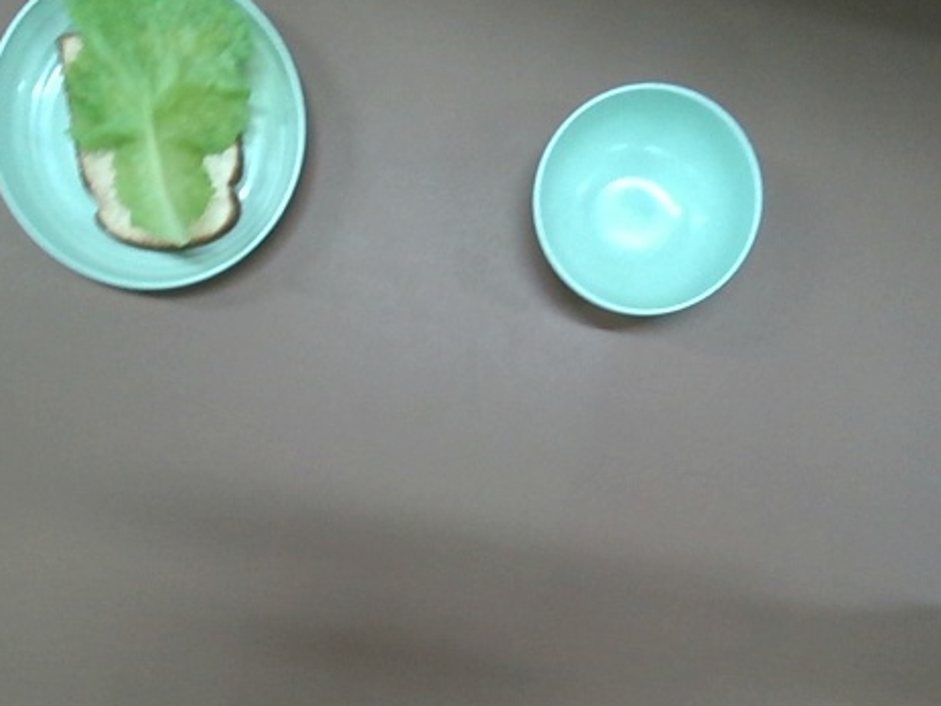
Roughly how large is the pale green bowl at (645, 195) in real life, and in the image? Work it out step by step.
Actual size ≈ 13.4 cm
Edge pixels: (647, 84), (647, 315)
Size in the image = 315 - 84 = 231 px
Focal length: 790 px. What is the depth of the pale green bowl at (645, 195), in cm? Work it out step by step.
Depth = focal length * actual size / size in the image = 790 * 13.4 / 231 = 45.8 cm
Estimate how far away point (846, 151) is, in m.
0.507
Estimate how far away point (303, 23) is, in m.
0.498
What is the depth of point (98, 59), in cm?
47.2
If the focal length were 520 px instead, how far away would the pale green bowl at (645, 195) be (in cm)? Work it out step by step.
Depth = focal length * actual size / size in the image = 520 * 13.4 / 231 = 30.2 cm
